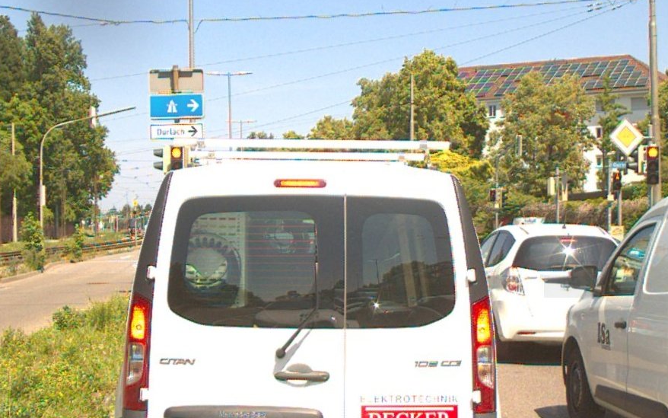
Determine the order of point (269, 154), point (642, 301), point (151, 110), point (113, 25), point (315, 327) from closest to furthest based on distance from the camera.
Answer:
1. point (315, 327)
2. point (269, 154)
3. point (642, 301)
4. point (151, 110)
5. point (113, 25)

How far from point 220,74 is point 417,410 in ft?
186

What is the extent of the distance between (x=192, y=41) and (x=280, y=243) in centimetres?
2286

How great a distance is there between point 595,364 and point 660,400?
1583 mm

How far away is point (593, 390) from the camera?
9.29 meters

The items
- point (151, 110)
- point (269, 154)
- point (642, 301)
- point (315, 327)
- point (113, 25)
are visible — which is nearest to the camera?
point (315, 327)

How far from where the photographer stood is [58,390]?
29.0ft

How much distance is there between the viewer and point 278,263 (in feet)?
23.0

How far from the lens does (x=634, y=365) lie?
8255 mm

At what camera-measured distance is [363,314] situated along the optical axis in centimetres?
527

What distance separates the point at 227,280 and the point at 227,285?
0.05 metres

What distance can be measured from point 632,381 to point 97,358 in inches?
201

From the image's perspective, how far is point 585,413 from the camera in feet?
31.3

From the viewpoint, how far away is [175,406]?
17.2ft

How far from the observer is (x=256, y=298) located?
6637 mm

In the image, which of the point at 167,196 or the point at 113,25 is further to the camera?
the point at 113,25

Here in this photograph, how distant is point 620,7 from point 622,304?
36154 millimetres

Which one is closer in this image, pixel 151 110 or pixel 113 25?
pixel 151 110

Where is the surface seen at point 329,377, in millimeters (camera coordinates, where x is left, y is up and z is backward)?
(19, -673, -5161)

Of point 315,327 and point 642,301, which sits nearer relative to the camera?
point 315,327

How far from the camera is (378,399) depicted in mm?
5198

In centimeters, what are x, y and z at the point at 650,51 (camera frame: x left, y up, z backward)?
(-1071, 506, -4182)

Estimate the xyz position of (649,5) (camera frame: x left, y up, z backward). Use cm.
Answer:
(-1066, 654, -4179)
